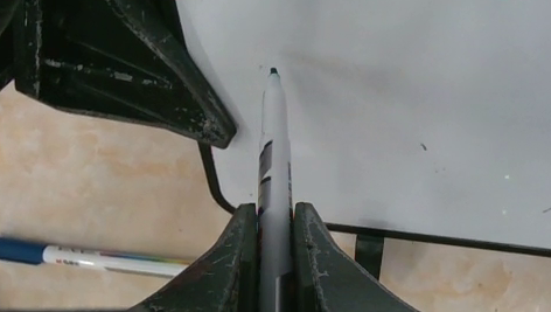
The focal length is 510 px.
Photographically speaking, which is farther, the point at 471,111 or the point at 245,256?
the point at 471,111

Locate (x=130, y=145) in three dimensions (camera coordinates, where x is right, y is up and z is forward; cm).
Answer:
(-8.7, 0.6, 30.8)

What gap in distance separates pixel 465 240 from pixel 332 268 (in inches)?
6.54

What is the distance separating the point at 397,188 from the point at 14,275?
23.9 cm

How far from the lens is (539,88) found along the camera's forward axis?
176 mm

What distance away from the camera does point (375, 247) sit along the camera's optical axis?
9.35 inches

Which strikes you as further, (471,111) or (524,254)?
(524,254)

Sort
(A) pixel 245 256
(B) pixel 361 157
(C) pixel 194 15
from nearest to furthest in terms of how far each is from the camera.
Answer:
(A) pixel 245 256 → (C) pixel 194 15 → (B) pixel 361 157

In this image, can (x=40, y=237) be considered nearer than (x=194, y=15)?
No

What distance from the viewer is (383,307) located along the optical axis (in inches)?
2.93

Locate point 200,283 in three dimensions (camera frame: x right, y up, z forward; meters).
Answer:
(-0.012, -0.021, 0.085)

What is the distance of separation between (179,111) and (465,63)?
0.115 metres

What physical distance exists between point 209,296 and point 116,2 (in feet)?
0.415

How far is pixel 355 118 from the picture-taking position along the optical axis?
20.6 centimetres

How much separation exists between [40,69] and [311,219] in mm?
128

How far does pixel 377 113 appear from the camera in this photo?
0.662ft

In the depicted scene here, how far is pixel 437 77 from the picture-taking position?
18.4 cm

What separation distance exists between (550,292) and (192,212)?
7.62 inches

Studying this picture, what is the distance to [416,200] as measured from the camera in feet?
0.748

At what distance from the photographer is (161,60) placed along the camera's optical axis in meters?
0.195

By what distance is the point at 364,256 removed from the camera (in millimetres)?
238

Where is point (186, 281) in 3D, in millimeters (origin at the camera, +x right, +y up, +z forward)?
(-15, -21, 87)

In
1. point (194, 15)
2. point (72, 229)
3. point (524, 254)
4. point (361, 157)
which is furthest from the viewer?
point (72, 229)
